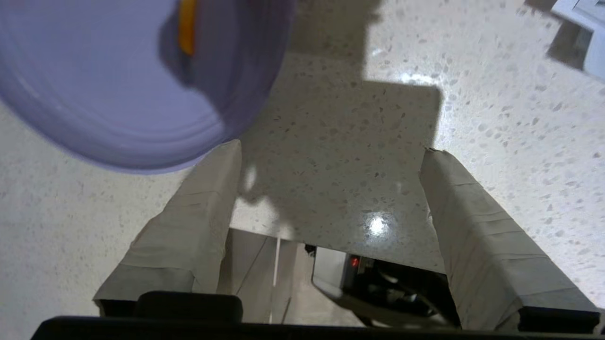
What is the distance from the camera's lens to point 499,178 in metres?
0.175

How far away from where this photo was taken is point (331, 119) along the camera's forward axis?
18.1 cm

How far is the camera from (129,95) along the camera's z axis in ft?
0.624

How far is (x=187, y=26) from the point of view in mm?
168

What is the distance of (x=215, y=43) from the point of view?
0.171 metres

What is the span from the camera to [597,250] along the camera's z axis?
178 mm

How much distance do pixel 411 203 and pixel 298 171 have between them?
0.075 meters

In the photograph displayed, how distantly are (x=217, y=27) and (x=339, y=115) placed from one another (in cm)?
8.4

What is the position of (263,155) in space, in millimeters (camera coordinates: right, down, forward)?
(-25, -10, 196)

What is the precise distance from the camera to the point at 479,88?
16.1 cm

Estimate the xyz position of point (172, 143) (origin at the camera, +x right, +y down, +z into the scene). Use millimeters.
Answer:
(-82, -17, 193)

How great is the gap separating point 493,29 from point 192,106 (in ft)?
0.560

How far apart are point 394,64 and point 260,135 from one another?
0.088m

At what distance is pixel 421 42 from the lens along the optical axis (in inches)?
6.21

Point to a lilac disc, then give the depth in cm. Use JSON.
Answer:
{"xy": [117, 94], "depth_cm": 19.1}
